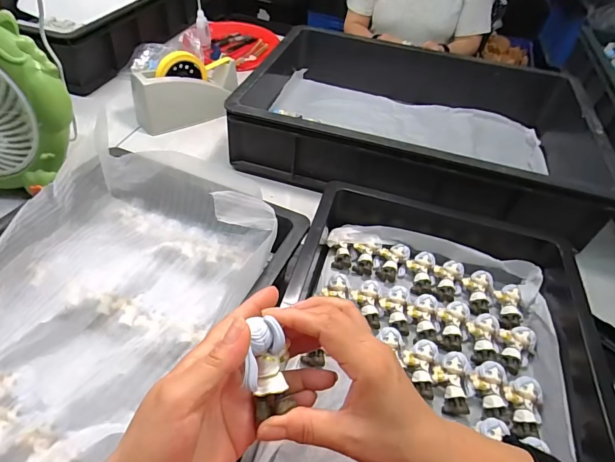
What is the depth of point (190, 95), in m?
0.719
